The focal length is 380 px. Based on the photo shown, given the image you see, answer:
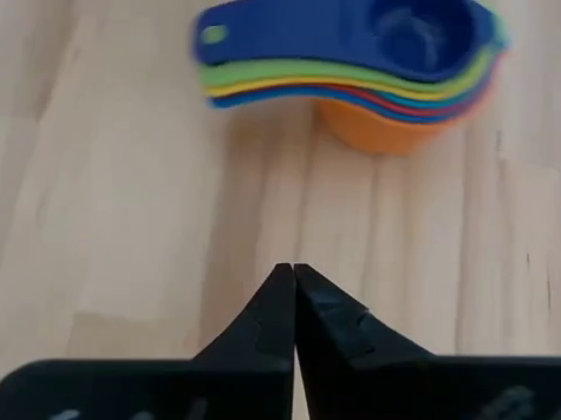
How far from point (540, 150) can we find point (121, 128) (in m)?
0.261

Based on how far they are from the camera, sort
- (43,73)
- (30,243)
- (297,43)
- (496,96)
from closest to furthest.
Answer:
(297,43) < (30,243) < (43,73) < (496,96)

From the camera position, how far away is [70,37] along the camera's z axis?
231 mm

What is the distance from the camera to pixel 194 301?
0.207 m

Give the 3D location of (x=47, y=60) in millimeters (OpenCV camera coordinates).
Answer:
(-143, -92, 226)

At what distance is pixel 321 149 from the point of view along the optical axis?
234 millimetres

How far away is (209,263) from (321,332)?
5.77 inches

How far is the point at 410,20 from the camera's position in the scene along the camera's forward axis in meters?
0.184

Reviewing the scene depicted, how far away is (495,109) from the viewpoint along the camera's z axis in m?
0.253

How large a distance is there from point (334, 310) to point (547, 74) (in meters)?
0.274

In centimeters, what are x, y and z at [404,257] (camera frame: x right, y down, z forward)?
(7.1, 2.8, 22.6)

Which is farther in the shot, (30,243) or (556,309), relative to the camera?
(556,309)

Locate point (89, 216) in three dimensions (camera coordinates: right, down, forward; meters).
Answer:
(-0.108, 0.004, 0.210)

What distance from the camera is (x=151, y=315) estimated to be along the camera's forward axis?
203mm

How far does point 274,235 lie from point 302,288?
13.3 cm

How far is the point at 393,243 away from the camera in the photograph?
0.744 feet

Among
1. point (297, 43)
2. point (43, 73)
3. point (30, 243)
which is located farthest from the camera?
point (43, 73)

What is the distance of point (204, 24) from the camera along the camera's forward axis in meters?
0.175

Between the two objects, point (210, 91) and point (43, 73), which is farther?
point (43, 73)

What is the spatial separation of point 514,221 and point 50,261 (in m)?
0.271

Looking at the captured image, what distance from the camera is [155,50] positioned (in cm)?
23.6

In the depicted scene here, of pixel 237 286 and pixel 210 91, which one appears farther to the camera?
pixel 237 286

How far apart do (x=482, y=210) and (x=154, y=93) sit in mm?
212
